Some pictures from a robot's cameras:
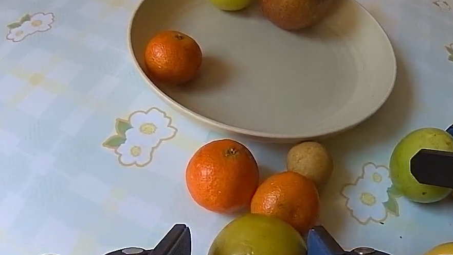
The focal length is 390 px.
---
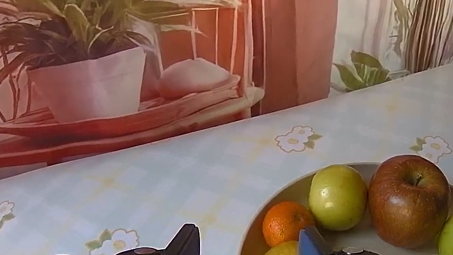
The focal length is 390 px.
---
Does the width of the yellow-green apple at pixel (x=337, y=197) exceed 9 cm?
nope
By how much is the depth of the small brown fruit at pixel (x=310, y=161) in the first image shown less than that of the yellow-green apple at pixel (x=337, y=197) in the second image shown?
5.2 cm
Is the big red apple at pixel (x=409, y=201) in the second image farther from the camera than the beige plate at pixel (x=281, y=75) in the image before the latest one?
nope
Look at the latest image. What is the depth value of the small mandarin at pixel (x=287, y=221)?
25.3 cm
